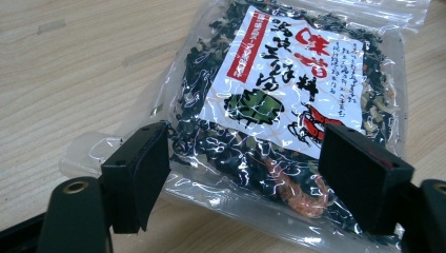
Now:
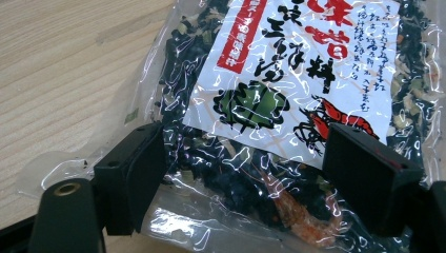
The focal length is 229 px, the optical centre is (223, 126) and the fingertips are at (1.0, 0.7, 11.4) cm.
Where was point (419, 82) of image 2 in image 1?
[380, 98]
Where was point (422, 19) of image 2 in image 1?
[380, 55]
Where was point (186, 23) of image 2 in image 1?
[202, 44]
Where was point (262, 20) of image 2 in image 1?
[261, 46]
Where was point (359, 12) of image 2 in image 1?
[333, 46]
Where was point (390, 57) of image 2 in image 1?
[359, 79]
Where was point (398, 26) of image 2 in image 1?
[363, 58]
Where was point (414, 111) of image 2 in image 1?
[379, 119]
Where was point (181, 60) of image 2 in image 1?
[199, 69]
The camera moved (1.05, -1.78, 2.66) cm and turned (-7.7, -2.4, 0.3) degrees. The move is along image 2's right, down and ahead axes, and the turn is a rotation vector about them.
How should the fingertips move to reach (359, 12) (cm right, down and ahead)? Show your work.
Match in image 1: (333, 46)
Lens distortion: small
With the camera's turn undone = (333, 46) rotated by (7.7, 2.4, -0.3) degrees = (352, 7)
Parallax in x = 352 - 359 = -7 px, too small to triangulate
Depth by eye: about 13.8 cm
Right of the camera: about 8.3 cm
Down from the camera: about -7.0 cm
Offset = (right, down, depth) - fingertips = (8.3, -7.0, 13.8) - (1.0, 0.7, 11.4) = (7.3, -7.7, 2.4) cm
If I closed now, would that point be between the fingertips? no
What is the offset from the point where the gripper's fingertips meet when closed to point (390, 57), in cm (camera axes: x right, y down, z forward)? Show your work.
Match in image 1: (359, 79)
Lens distortion: small
With the camera's turn undone = (359, 79) rotated by (7.7, 2.4, -0.3) degrees = (378, 43)
Parallax in y = 43 - 57 = -14 px
Pixels from centre = 43 - 126 = -83 px
Depth = (focal length * move down - pixels from centre * move ahead) / parallax = (229 * (-1.78) - (-83) * 2.66) / (-14) = (-407.62 - (-220.78)) / (-14) = -186.84 / (-14) = 13.3 cm
Right of the camera = (x - centre x) * depth / focal length = (390 - 223) * 13.3 / 229 = 9.7 cm
Down from the camera = (y - centre y) * depth / focal length = (57 - 126) * 13.3 / 229 = -4.0 cm
Offset = (right, down, depth) - fingertips = (9.7, -4.0, 13.3) - (1.0, 0.7, 11.4) = (8.7, -4.7, 1.9) cm
If I closed now, would that point be between the fingertips? no
